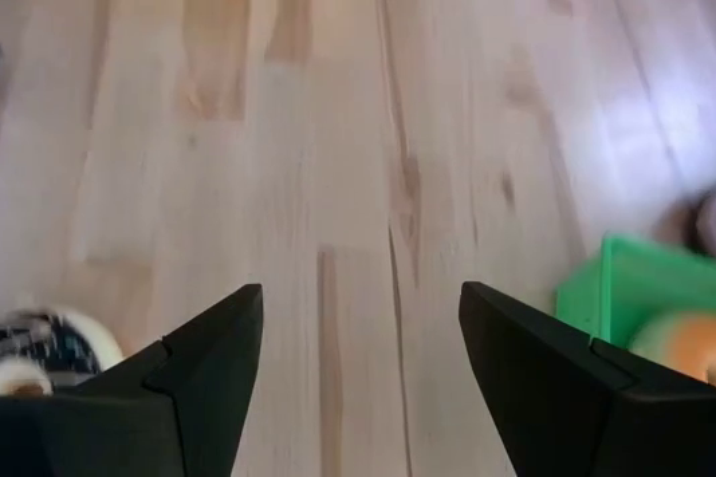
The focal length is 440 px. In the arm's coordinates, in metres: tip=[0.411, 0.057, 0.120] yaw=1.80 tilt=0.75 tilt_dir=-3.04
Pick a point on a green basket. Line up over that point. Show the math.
Green basket: at (646, 280)
Going straight down, the gripper lands at: (323, 359)
Error right in the image ≈ 0.178 m
Error up in the image ≈ 0.042 m
Image right, in the arm's axes = (cos(yaw), sin(yaw)) = (cos(1.80), sin(1.80)) = (-0.227, 0.974)
Image up, in the arm's axes = (-sin(yaw), cos(yaw)) = (-0.974, -0.227)
Move = error right × image right + error up × image up = 0.178 × (-0.227, 0.974) + 0.042 × (-0.974, -0.227) = (-0.081, 0.164) m
Target = tip + move = (0.411, 0.057) + (-0.081, 0.164) = (0.330, 0.221) m
Length of the move = √((-0.081)² + 0.164²) = 0.183 m
Lined up before moving (within 0.02 m)? 0.183 ≥ 0.02, so no
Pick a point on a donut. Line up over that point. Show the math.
Donut: at (700, 343)
Going straight down, the gripper lands at: (323, 359)
Error right in the image ≈ 0.203 m
Error up in the image ≈ 0.008 m
Image right, in the arm's axes = (cos(yaw), sin(yaw)) = (cos(1.80), sin(1.80)) = (-0.227, 0.974)
Image up, in the arm's axes = (-sin(yaw), cos(yaw)) = (-0.974, -0.227)
Move = error right × image right + error up × image up = 0.203 × (-0.227, 0.974) + 0.008 × (-0.974, -0.227) = (-0.054, 0.196) m
Target = tip + move = (0.411, 0.057) + (-0.054, 0.196) = (0.357, 0.253) m
Length of the move = √((-0.054)² + 0.196²) = 0.203 m
Lined up before moving (within 0.02 m)? 0.203 ≥ 0.02, so no
